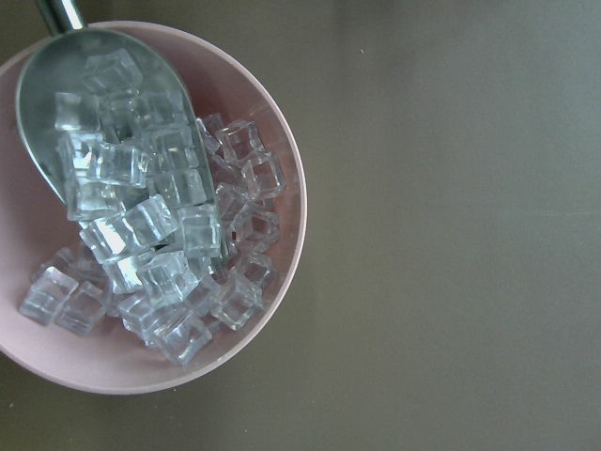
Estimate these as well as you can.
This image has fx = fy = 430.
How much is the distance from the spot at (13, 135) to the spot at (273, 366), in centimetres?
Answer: 22.8 cm
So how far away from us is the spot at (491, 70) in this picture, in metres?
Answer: 0.324 m
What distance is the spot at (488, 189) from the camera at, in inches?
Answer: 12.7 in
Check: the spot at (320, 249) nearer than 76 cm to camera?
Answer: Yes
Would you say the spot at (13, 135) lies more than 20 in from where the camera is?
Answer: No
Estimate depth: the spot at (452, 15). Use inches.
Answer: 12.8 in
